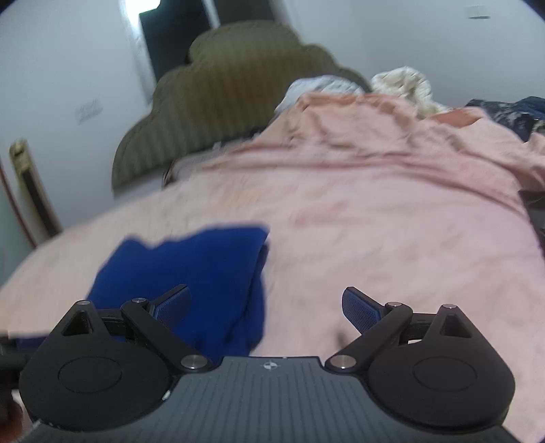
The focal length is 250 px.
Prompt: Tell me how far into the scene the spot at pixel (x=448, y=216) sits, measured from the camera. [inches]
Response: 9.4 in.

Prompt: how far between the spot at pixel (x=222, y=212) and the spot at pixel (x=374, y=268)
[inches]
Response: 10.7 in.

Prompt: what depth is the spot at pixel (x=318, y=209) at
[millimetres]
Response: 334 mm.

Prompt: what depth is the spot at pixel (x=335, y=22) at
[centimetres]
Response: 152.5 cm.

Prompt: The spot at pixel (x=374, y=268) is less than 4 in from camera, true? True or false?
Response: False.

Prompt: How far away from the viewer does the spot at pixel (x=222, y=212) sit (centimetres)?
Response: 41.6 cm.

